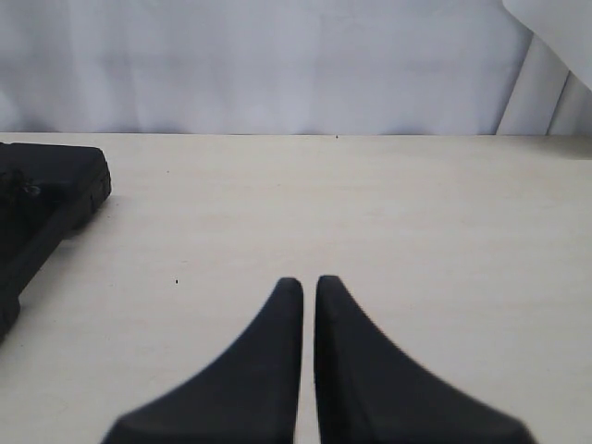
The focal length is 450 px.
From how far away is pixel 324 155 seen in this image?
65.5 centimetres

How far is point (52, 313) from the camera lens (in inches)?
14.66

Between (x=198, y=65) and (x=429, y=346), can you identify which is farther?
(x=198, y=65)

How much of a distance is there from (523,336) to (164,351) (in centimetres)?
28.4

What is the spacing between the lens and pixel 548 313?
1.306ft

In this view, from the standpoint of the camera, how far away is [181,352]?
342mm

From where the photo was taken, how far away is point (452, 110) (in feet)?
2.397

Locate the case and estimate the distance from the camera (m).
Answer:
[42,194], 0.418 m

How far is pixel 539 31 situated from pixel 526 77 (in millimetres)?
75

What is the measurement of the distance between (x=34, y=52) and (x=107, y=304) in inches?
16.74

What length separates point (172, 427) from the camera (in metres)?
0.054

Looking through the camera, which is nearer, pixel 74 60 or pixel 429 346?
pixel 429 346

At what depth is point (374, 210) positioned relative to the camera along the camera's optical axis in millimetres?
532

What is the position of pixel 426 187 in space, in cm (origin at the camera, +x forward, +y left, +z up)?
(58.8, -16.8, 2.1)

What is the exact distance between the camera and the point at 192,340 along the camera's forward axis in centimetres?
35.2

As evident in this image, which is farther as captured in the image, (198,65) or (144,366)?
(198,65)

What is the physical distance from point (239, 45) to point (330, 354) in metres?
0.617

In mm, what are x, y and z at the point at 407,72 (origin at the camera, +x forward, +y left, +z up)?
(689, -168, 196)
